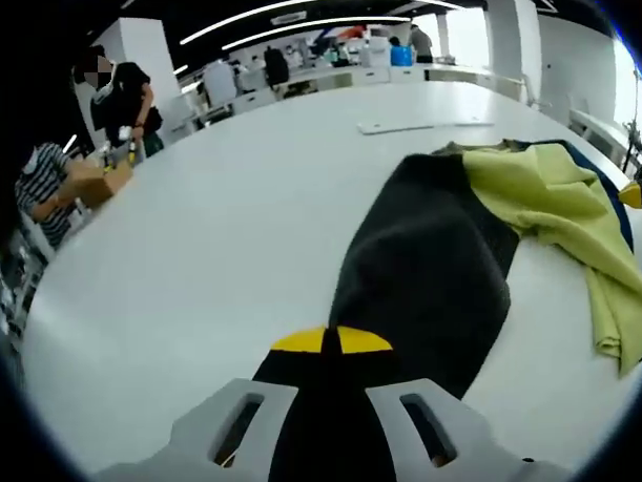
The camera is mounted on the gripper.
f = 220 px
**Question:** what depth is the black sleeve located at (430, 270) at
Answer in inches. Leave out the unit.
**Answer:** 5.3

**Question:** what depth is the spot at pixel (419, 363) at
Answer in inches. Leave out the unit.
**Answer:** 4.1

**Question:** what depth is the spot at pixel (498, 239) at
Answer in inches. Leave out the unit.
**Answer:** 5.5

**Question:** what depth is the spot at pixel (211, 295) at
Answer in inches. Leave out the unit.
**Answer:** 7.1

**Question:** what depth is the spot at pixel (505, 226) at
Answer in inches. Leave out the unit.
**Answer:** 5.7

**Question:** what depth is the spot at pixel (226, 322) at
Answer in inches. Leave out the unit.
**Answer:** 6.2

